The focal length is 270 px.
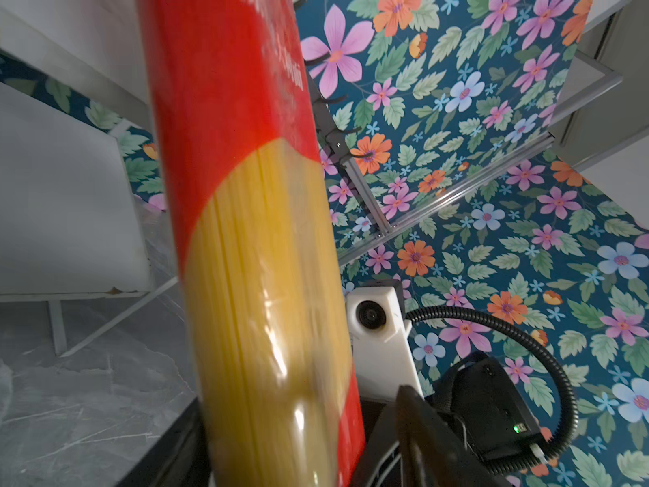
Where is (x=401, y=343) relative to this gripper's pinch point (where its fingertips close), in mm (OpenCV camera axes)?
(58, 13, 97)

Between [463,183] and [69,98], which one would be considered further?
[463,183]

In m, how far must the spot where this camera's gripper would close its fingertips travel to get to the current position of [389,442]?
0.082

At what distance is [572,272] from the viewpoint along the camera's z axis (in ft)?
2.396

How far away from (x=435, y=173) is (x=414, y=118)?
23.3 cm

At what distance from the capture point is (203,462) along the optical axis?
7.6 centimetres

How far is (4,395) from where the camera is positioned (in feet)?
0.833

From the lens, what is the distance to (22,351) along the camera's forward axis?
281 mm

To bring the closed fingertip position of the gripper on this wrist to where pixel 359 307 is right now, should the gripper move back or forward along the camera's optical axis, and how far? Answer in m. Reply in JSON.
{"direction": "forward", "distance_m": 0.103}

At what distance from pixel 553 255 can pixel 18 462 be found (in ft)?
3.467

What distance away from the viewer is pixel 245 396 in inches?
2.68

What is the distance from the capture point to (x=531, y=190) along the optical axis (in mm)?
843

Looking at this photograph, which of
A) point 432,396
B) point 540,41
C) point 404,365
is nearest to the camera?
point 404,365

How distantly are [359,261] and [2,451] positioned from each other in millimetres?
895

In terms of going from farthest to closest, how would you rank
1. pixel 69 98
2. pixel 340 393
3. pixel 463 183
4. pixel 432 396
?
1. pixel 463 183
2. pixel 69 98
3. pixel 432 396
4. pixel 340 393

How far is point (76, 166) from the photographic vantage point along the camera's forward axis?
0.863ft

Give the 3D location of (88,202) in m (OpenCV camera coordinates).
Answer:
(-0.233, -0.038, 0.256)

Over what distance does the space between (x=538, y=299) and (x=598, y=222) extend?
0.797 ft

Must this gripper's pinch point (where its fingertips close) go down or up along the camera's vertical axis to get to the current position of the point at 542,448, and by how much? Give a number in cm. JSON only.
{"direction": "down", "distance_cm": 11.0}

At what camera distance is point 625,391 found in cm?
61.9

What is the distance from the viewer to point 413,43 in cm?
51.2

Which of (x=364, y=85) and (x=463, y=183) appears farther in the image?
(x=463, y=183)

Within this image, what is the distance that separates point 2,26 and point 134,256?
23.5 cm

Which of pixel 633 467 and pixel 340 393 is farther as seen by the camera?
pixel 633 467

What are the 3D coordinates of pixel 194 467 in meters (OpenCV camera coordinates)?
(-0.036, 0.058, 0.073)

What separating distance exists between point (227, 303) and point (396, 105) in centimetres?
63.6

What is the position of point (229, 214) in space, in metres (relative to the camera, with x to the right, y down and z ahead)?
(-0.024, -0.007, 0.068)
